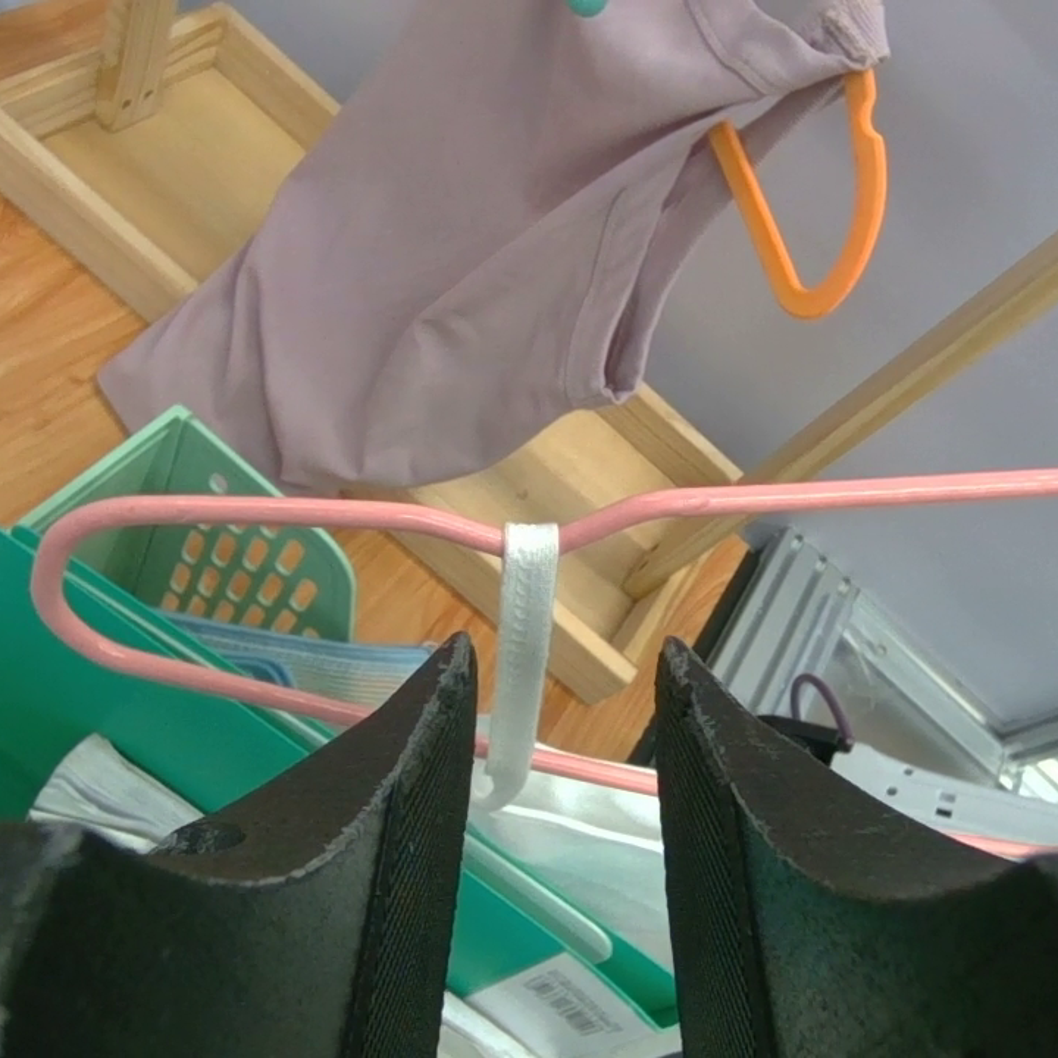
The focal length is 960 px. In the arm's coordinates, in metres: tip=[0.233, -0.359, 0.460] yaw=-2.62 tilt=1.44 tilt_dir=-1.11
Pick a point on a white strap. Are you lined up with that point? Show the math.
White strap: pixel (526, 617)
Spot straight below the gripper: (522, 694)
Offset right in the image ≈ -0.006 m
Offset up in the image ≈ 0.008 m
Image right, in the arm's axes = (cos(yaw), sin(yaw)) = (cos(-2.62), sin(-2.62)) = (-0.867, -0.498)
Image up, in the arm's axes = (-sin(yaw), cos(yaw)) = (0.498, -0.867)
Move = offset right × image right + offset up × image up = -0.006 × (-0.867, -0.498) + 0.008 × (0.498, -0.867) = (0.009, -0.004) m
Goal = tip + move = (0.233, -0.359) + (0.009, -0.004) = (0.242, -0.363) m
Length of the move = √(0.009² + (-0.004)²) = 0.010 m
Lined up (within 0.02 m)? 0.010 < 0.02, so yes
